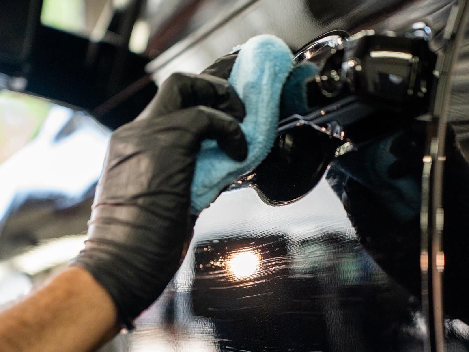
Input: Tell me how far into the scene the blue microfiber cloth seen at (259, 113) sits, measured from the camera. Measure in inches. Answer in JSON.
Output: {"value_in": 21.0}
